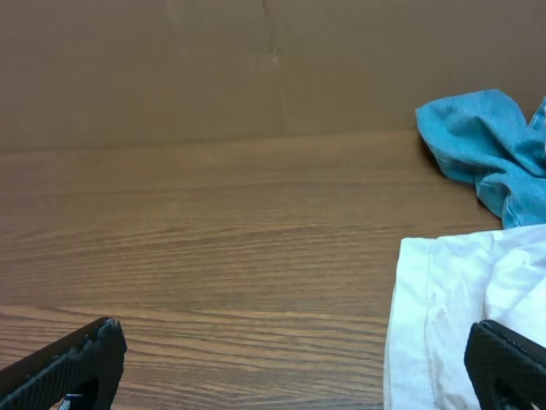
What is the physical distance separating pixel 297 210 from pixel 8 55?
22.05 inches

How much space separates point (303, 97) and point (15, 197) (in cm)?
46.3

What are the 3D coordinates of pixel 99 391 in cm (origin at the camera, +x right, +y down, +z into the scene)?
(-4.0, 4.3, 8.6)

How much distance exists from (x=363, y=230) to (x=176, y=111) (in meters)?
0.403

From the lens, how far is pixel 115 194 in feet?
1.771

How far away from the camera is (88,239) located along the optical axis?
0.450 metres

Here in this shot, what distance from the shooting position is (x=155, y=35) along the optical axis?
0.571m

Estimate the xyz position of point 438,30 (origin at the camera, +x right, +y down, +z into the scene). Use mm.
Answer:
(233, -245, 501)

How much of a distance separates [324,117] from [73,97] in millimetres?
435

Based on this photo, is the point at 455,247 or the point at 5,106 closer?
the point at 455,247

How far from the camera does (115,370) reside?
94mm

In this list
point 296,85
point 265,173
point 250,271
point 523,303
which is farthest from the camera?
point 296,85

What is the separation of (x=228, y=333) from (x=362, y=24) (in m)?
0.448

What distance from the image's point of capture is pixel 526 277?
0.248 m

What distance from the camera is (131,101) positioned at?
2.099 ft

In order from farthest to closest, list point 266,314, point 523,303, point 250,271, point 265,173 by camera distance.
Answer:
point 265,173, point 250,271, point 266,314, point 523,303

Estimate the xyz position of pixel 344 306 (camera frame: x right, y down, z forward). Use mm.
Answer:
(60, 86, 309)

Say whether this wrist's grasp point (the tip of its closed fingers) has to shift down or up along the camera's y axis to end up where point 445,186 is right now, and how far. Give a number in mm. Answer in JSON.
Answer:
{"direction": "up", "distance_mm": 57}

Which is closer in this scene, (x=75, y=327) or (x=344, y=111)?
(x=75, y=327)

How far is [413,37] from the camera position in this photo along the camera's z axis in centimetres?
51.2

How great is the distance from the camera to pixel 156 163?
609 mm

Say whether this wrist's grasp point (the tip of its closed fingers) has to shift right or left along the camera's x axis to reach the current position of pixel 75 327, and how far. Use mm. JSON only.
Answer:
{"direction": "left", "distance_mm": 180}

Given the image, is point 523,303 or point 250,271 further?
point 250,271

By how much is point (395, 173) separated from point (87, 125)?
0.545m

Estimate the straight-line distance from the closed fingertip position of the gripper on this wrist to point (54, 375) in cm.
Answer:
5.2

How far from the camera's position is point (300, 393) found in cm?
25.3

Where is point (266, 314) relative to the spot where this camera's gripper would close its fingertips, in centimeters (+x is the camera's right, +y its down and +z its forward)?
(-1.0, 5.9, 22.0)
